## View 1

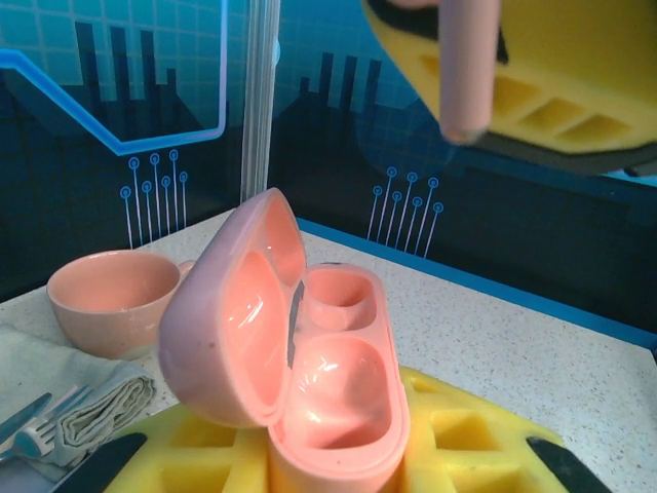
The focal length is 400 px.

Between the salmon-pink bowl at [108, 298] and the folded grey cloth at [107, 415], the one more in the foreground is the folded grey cloth.
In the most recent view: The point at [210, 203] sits 73 centimetres from the camera.
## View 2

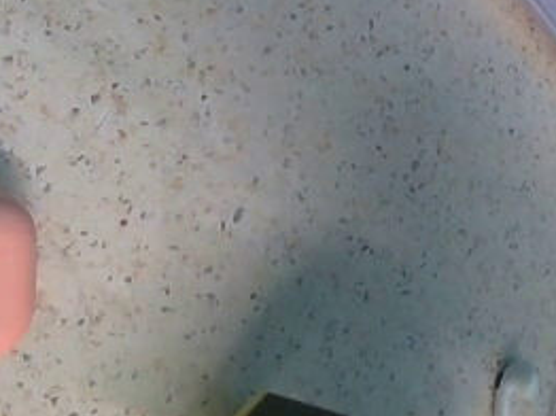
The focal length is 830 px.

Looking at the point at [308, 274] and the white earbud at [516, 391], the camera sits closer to the point at [308, 274].
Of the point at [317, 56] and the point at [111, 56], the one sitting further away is the point at [317, 56].
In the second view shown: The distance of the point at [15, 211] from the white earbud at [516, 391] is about 26 centimetres.
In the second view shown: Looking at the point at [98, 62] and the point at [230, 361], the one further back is the point at [230, 361].
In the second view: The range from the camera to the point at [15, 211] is 21 centimetres.
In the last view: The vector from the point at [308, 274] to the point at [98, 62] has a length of 11 centimetres.
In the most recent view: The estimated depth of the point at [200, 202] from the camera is 27 centimetres.
